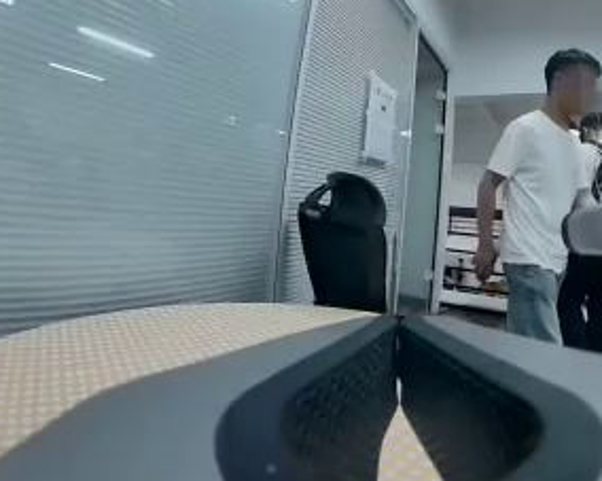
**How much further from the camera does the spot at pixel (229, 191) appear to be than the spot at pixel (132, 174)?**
The spot at pixel (229, 191) is 23.7 cm farther back.

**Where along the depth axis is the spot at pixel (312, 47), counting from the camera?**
Estimated at 115.0 cm.

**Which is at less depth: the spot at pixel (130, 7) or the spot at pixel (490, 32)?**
The spot at pixel (130, 7) is closer to the camera.

